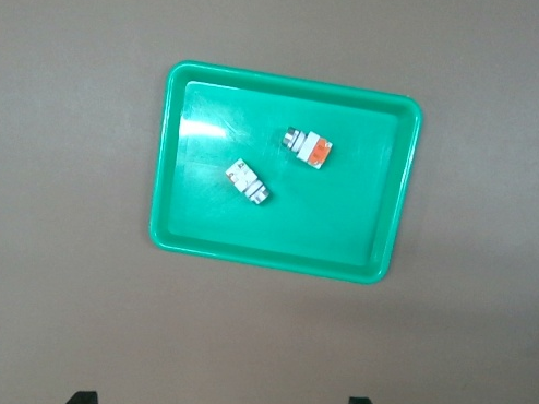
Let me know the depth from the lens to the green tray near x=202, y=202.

approximately 23.8 in

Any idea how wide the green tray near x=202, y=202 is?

approximately 13.2 in

